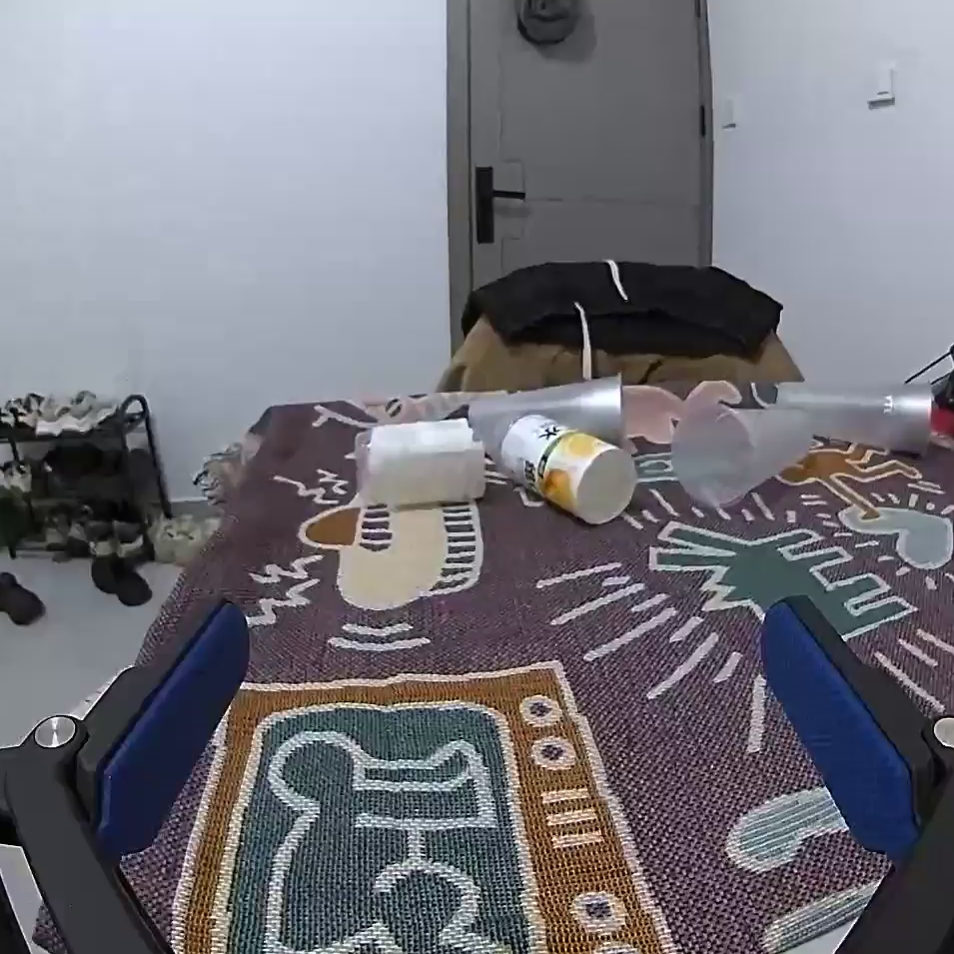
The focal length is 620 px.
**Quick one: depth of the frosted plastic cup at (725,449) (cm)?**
Approximately 48.5 cm.

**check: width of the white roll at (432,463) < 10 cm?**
Yep.

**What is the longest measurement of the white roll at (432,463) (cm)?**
Approximately 10.4 cm.

